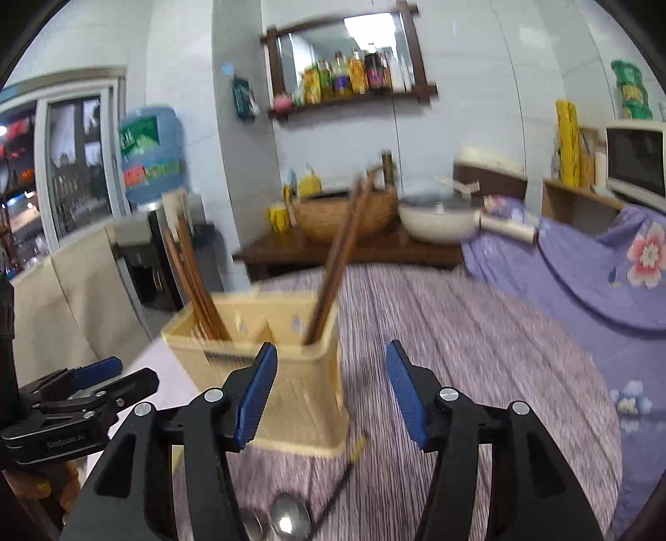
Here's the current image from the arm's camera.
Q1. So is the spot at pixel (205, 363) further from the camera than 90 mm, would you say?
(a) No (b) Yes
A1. b

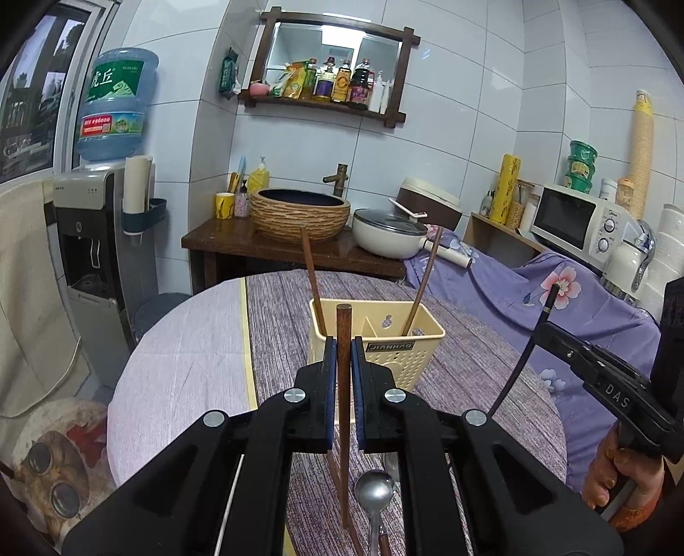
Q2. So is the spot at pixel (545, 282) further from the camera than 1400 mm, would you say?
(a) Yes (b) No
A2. b

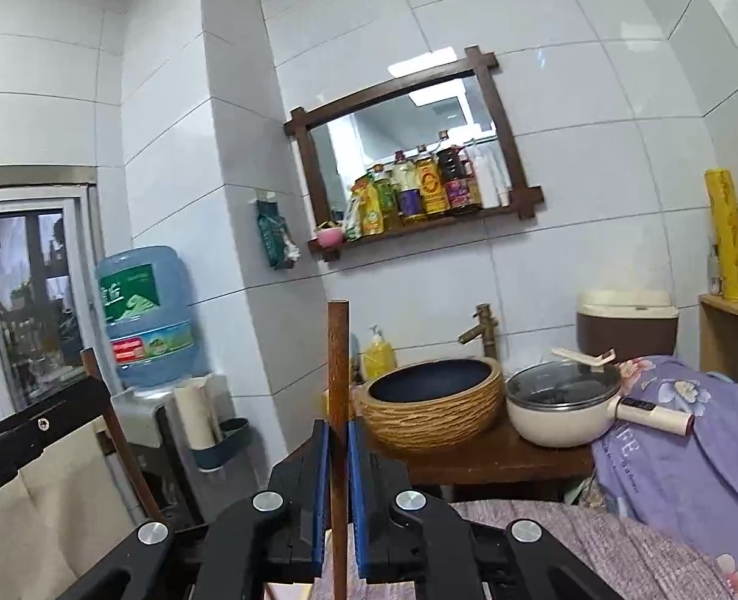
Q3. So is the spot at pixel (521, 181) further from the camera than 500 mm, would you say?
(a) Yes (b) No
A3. a

